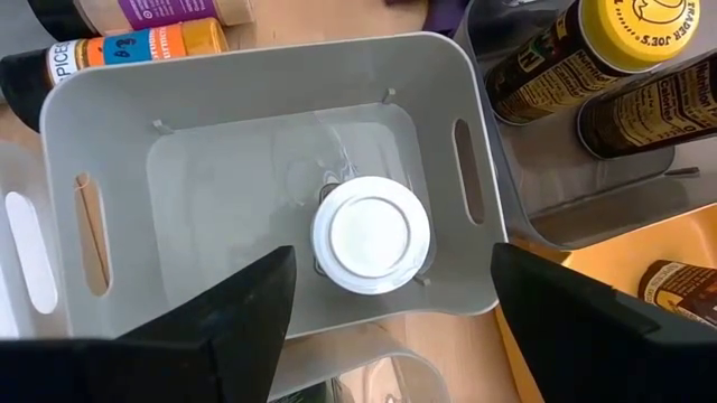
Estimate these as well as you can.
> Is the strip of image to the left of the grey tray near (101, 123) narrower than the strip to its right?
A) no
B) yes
B
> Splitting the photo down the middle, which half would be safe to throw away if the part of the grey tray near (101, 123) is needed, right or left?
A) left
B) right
B
